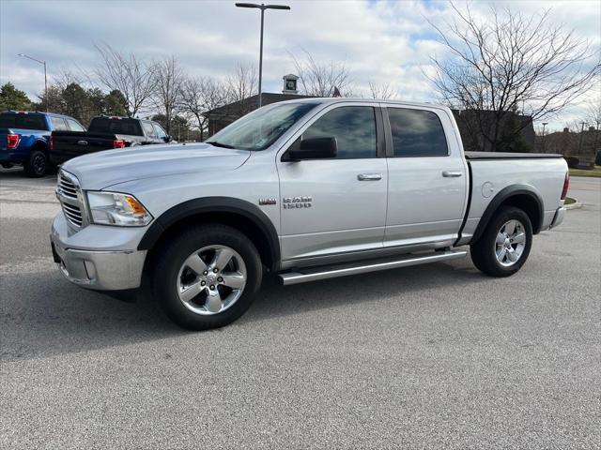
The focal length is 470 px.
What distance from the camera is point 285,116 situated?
438 cm

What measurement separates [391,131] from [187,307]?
2508mm

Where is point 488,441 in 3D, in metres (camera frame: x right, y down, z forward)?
(1.00, 1.15, 2.50)

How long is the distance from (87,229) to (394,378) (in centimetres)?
241

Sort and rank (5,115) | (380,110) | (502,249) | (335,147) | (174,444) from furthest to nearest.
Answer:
(5,115), (502,249), (380,110), (335,147), (174,444)

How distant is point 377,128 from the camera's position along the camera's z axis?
4.49m

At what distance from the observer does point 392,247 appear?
4637 millimetres

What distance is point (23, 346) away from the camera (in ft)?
11.2

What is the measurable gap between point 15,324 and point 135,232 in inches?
54.3

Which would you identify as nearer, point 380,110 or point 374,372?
point 374,372

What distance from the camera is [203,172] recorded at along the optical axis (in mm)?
3625

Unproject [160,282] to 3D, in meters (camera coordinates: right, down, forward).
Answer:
(-1.04, 0.43, 3.50)

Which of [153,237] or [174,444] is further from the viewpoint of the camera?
[153,237]

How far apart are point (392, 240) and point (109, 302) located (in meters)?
2.72

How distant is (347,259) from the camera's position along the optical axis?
4.40m

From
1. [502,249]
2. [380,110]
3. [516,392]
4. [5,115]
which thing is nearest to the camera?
[516,392]

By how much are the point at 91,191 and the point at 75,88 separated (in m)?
32.1

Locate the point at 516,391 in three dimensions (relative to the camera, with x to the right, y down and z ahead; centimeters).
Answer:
(138, 106, 301)

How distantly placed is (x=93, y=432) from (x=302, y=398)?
1.16m

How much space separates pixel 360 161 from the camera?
4305 millimetres

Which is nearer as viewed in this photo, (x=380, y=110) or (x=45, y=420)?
(x=45, y=420)

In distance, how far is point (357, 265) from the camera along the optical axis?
4.41 m

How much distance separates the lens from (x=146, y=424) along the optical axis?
8.39 ft
